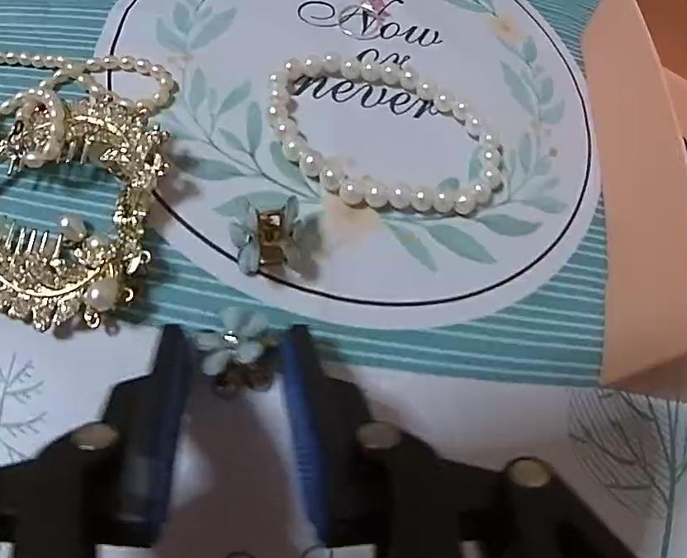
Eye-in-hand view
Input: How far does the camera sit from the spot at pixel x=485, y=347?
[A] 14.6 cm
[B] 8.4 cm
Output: A
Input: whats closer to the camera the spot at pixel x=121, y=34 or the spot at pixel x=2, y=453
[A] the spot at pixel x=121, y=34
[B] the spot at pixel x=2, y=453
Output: B
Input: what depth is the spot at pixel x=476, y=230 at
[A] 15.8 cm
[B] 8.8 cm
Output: A
